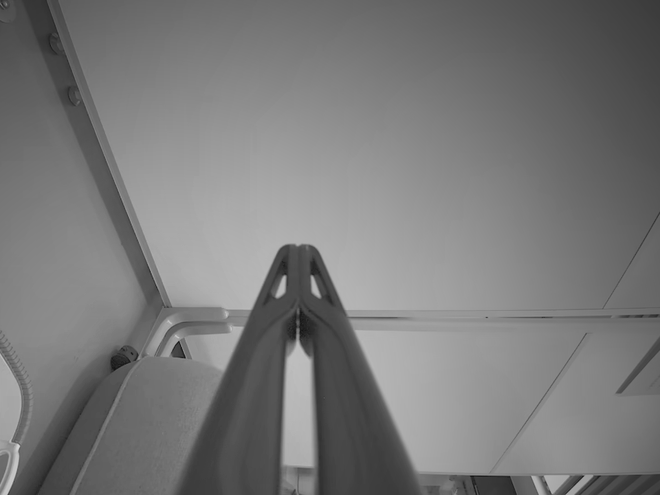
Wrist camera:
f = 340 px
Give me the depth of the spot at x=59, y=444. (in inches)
About 22.9 in
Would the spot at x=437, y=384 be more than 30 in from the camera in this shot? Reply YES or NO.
YES
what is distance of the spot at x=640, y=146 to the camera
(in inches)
About 24.9 in
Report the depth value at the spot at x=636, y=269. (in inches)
About 32.1 in
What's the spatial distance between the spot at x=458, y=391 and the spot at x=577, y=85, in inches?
About 36.3 in
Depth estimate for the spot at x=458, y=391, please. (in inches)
About 45.0 in
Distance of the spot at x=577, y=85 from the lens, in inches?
About 22.4 in
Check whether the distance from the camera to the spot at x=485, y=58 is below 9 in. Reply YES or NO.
NO
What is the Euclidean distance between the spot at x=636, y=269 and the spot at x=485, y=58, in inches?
About 24.6 in
